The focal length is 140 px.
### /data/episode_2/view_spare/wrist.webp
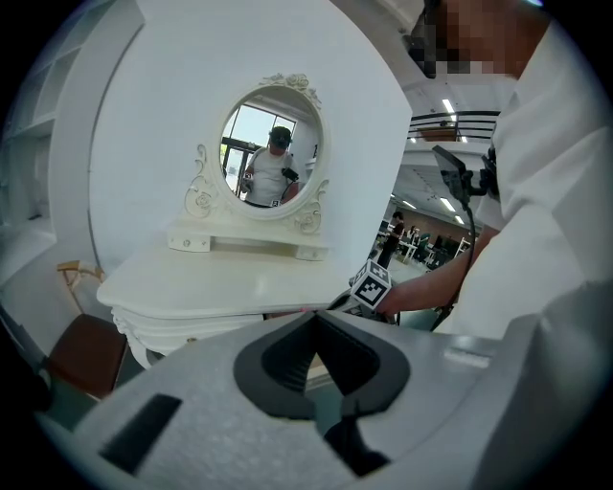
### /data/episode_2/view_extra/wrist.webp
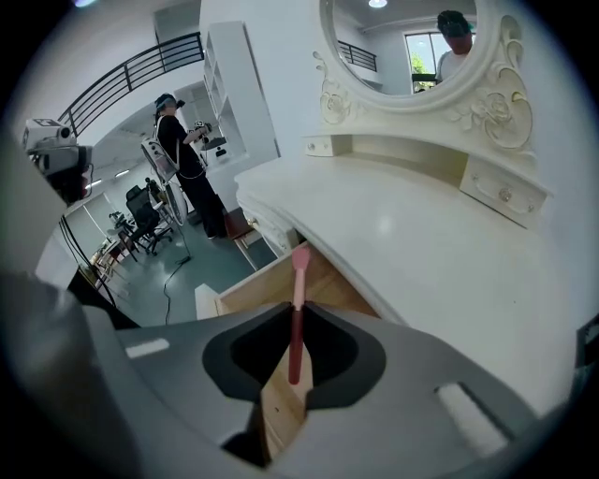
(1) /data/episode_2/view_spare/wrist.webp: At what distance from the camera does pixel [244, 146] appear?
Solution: I'd say 54.6 cm.
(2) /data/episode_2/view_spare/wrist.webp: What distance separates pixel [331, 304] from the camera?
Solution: 39.5 cm, roughly.
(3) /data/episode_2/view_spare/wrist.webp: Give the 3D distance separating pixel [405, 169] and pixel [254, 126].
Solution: About 389.1 cm apart.
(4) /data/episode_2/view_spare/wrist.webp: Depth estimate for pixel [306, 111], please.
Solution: Its depth is about 55.6 cm.
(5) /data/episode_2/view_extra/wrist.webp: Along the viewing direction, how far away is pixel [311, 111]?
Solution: Maybe 54.2 cm.
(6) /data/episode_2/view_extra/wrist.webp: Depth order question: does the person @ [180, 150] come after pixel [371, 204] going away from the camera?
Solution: yes
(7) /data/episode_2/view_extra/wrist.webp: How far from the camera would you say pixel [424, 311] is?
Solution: That's 9.2 cm.
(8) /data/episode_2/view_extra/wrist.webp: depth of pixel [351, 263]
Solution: Around 15.0 cm.
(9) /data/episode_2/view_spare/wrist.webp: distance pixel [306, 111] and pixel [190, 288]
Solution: Approximately 87.3 cm.
